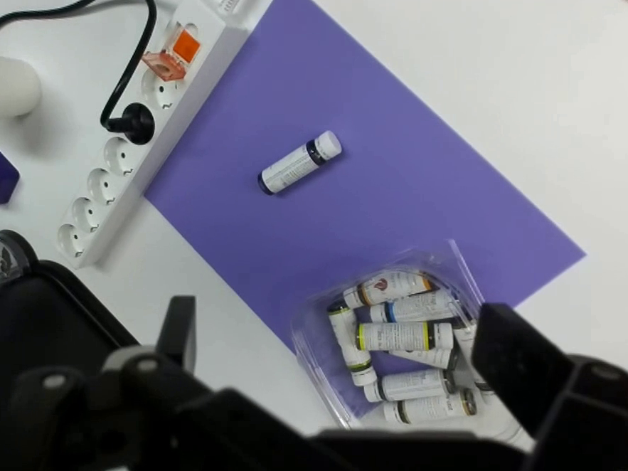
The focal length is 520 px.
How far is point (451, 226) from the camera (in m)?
0.437
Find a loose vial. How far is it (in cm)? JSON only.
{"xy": [297, 166], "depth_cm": 45.9}
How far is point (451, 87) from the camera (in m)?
0.407
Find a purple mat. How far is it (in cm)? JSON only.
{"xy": [394, 193], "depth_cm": 45.0}
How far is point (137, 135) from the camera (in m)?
0.500
